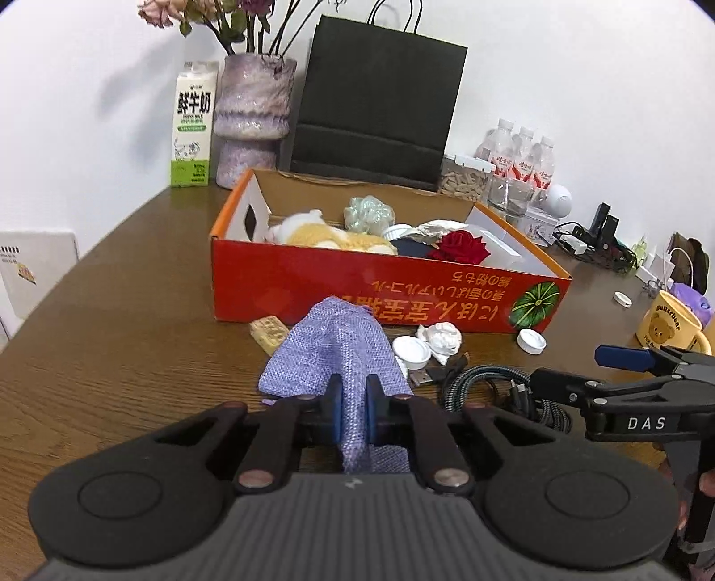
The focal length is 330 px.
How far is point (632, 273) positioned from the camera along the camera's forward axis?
26.56 inches

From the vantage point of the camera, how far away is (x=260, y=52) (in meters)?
0.406

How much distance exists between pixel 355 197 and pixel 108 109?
2.002 feet

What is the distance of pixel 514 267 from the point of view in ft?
1.020

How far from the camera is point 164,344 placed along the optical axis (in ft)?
0.714

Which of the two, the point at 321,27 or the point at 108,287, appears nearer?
the point at 108,287

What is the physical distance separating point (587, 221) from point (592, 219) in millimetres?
22

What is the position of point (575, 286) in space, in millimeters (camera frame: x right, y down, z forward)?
(370, -22, 472)

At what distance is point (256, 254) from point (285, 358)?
0.078 metres

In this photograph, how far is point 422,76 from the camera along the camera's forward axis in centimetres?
45.8

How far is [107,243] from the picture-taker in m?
0.321

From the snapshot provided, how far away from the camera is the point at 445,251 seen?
315mm

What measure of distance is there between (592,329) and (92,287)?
1.914ft

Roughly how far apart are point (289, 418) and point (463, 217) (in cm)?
46.5

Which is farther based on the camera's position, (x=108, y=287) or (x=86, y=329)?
(x=108, y=287)

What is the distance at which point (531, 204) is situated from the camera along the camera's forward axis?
25.84 inches

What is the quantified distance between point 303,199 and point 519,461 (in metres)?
0.421

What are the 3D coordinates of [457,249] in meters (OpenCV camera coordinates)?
(0.101, -0.049, 0.315)

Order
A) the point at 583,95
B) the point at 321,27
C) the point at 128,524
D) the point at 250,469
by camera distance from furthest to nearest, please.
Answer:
the point at 583,95, the point at 321,27, the point at 250,469, the point at 128,524

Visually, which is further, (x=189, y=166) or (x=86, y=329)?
(x=189, y=166)

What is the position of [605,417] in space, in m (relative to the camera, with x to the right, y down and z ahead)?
(0.122, 0.057, 0.121)

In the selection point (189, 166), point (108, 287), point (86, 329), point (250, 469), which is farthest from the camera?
point (189, 166)

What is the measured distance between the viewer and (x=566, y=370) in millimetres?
278
